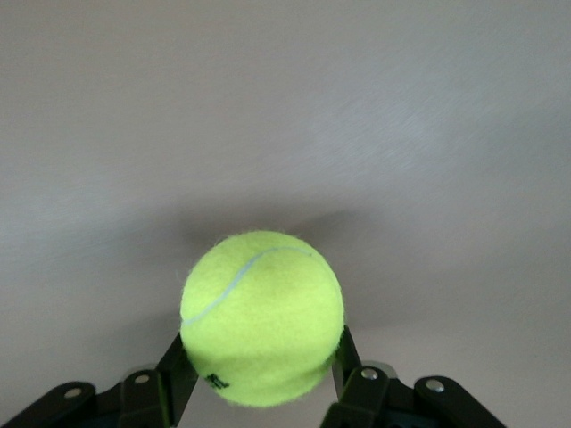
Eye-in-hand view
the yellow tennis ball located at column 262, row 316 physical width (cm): 6.0
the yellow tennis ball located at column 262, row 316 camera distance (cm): 11.6
